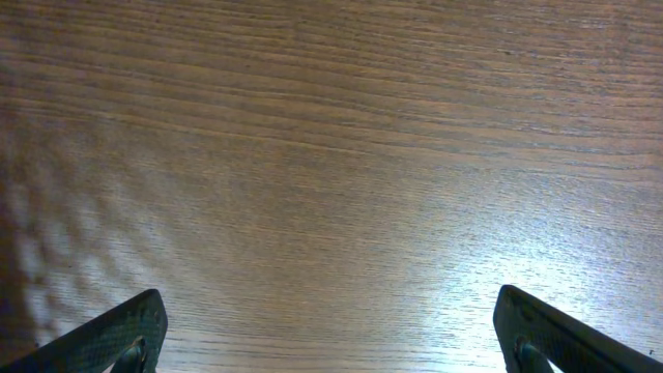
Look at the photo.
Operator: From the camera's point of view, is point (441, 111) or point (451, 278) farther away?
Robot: Point (451, 278).
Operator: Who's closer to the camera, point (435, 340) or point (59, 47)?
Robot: Point (59, 47).
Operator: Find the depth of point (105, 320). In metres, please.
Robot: 0.073 m.
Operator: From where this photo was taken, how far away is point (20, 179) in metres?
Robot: 0.196 m.
